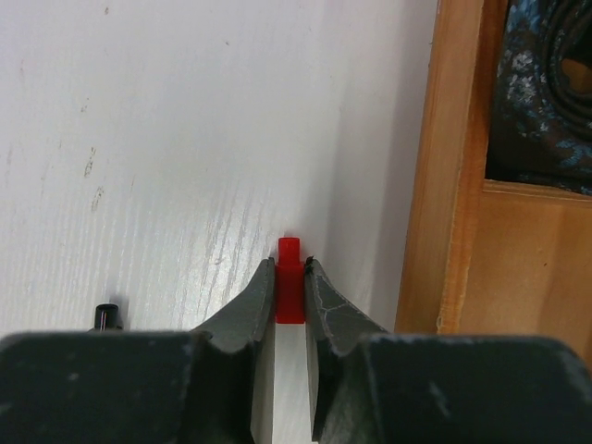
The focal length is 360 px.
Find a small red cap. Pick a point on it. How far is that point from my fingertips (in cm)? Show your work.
Where the fingertips would meet: at (291, 264), depth ≈ 14.9 cm
Small red cap: at (289, 267), depth ≈ 14.0 cm
Forward = object depth − fingertip depth = 14.0 − 14.9 = -0.9 cm
Right of the fingertips ≈ -0.1 cm
Down from the fingertips ≈ 0.0 cm
Total distance = √(forward² + right² + down²) = √((-0.9)² + (-0.1)² + 0.0²) = 0.9 cm
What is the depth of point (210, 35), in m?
0.149
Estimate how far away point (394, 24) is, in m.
0.144
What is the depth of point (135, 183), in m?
0.155
